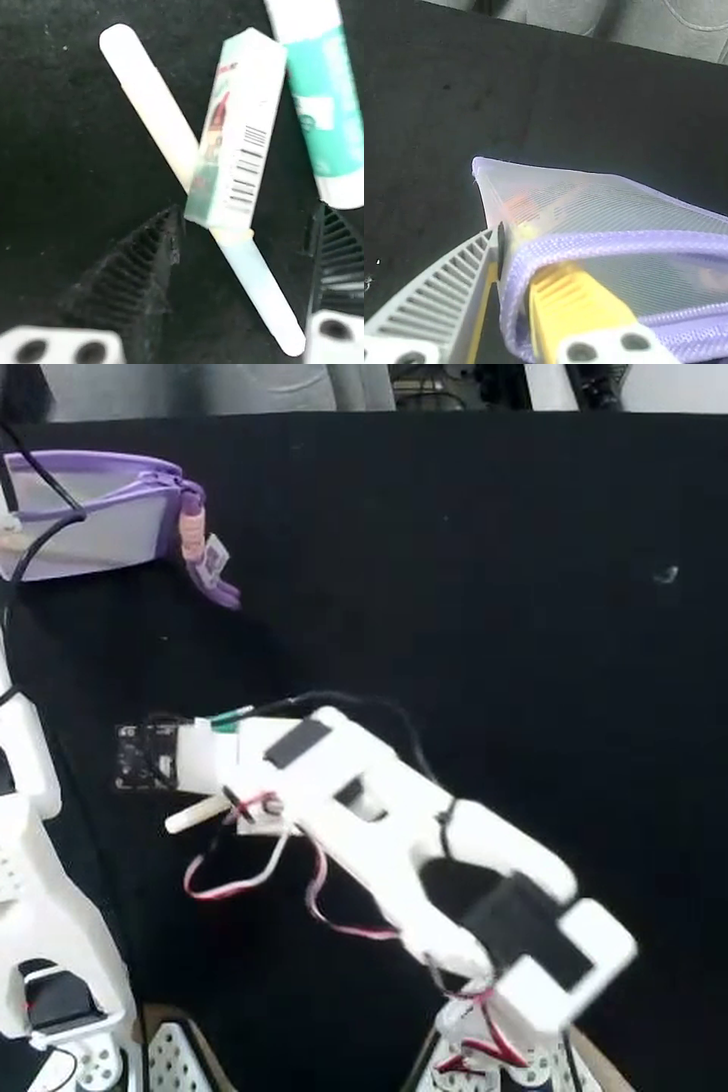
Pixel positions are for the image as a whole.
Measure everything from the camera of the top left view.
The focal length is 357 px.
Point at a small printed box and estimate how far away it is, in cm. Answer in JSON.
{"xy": [236, 135], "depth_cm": 10.4}
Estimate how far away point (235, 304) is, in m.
0.141
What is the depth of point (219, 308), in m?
0.140
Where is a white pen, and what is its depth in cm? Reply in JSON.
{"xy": [153, 102], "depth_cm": 11.4}
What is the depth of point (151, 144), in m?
0.119
